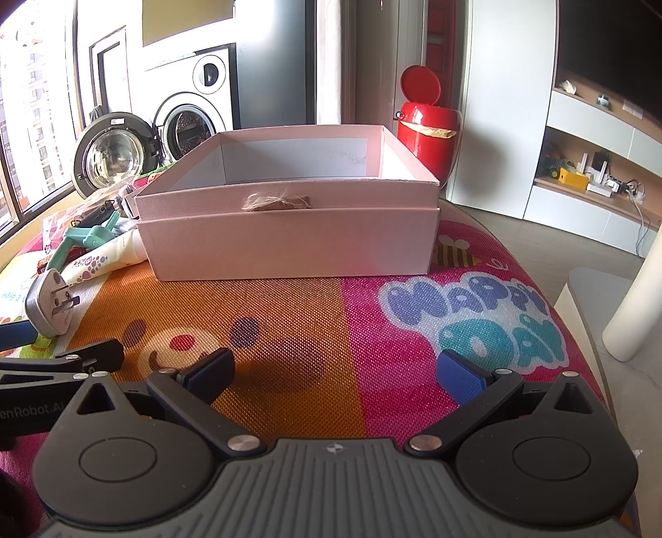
How distant is the red bin located at (428, 133) from the spot at pixel (192, 202)? A rough figure will do.
106cm
please estimate depth for the spot at pixel (192, 202)
A rough figure will do.
17cm
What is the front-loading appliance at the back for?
It is normally used for washing or drying clothes.
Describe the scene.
A pink box sits on a colourful, cartoon-printed surface in a bright room, with a plug and other small items to its left. Behind it are a front-loading laundry machine, a red bin and white cabinets. Dark gripper parts fill the bottom of the view.
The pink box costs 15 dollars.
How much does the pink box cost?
The pink box costs 15 dollars.
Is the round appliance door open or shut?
It is open.
